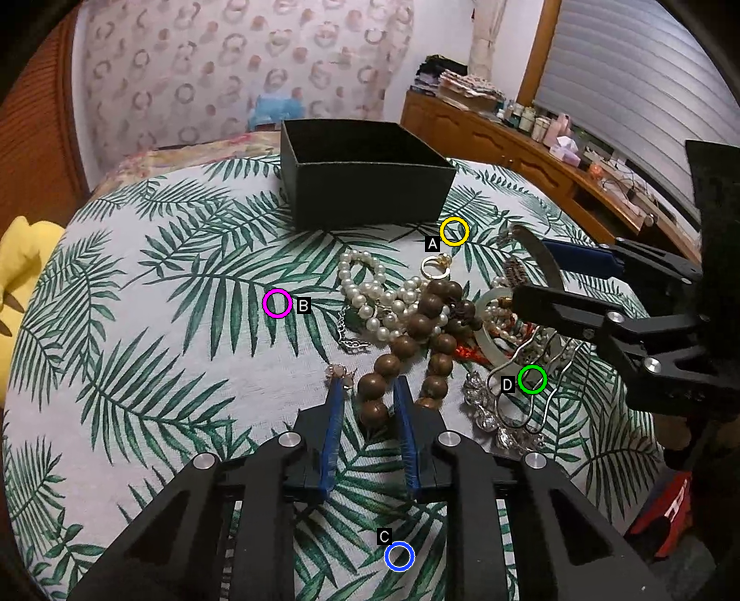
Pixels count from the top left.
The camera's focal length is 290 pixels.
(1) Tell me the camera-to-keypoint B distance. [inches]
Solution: 6.4
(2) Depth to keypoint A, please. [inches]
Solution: 9.6
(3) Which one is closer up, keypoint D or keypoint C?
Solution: keypoint C
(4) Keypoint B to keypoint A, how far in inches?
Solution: 6.7
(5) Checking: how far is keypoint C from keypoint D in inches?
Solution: 5.1
